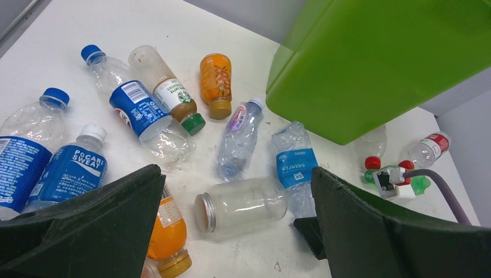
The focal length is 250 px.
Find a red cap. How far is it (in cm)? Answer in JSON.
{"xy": [372, 161], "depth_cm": 54.4}
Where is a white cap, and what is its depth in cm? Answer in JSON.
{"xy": [92, 130], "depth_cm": 33.3}
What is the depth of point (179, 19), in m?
0.563
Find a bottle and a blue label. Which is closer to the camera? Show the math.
Bottle: pixel (150, 69), depth ≈ 41.2 cm
Blue label: pixel (24, 156), depth ≈ 27.8 cm
Depths: 27.8 < 41.2
Answer: blue label
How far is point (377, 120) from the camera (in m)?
0.495
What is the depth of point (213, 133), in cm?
46.0
